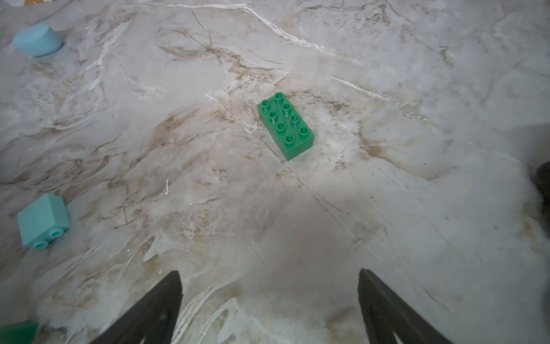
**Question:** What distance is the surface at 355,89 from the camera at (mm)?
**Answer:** Roughly 222mm

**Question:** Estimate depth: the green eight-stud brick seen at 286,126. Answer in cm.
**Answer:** Roughly 18.8cm

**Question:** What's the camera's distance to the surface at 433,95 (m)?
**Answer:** Roughly 0.207m

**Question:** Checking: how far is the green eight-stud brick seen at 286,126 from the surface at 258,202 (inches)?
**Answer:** Roughly 2.9in

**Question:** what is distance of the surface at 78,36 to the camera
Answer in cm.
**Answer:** Roughly 33.0cm

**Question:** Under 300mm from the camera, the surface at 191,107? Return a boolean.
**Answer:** True

